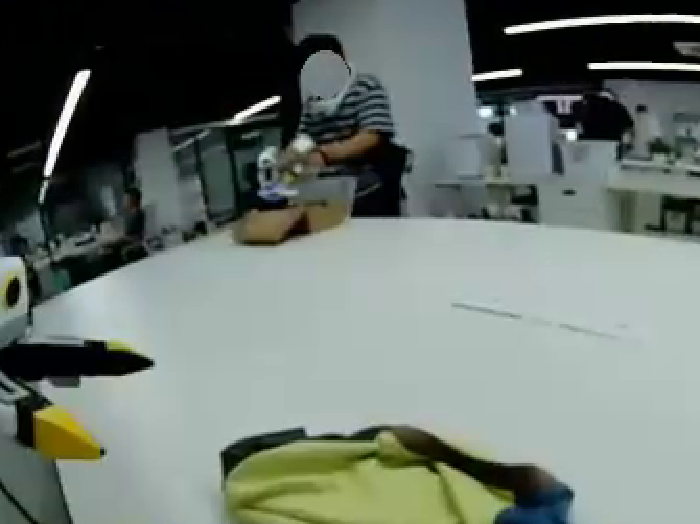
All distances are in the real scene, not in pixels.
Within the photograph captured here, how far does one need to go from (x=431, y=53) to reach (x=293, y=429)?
3.38m

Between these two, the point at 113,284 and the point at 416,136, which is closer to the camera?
the point at 113,284

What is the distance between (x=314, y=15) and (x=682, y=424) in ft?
12.21

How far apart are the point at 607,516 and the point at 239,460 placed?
0.27 meters

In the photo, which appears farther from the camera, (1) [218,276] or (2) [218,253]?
(2) [218,253]

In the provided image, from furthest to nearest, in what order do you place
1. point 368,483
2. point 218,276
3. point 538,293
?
point 218,276 → point 538,293 → point 368,483

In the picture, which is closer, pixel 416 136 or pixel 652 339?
pixel 652 339

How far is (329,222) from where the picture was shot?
5.024 feet

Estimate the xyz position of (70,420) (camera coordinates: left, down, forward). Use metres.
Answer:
(0.170, 0.083, 0.214)

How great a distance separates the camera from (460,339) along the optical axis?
1.743 feet

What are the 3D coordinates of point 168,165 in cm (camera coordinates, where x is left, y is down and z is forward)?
(241.3, -135.3, 548.6)

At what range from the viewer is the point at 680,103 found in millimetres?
4685

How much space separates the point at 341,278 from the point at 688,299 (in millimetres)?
639

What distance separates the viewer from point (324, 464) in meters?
0.29

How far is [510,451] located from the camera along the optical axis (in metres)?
0.31

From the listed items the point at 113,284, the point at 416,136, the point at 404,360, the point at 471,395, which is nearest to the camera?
the point at 471,395

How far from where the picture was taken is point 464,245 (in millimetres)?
1028

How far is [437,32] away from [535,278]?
10.308ft

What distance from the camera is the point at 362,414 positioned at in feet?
1.33

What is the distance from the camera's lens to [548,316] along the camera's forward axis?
55.4cm

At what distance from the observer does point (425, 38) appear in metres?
3.11

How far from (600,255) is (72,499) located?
95.6cm

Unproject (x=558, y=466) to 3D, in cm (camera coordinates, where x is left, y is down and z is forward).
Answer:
(-15.8, 15.2, 28.3)
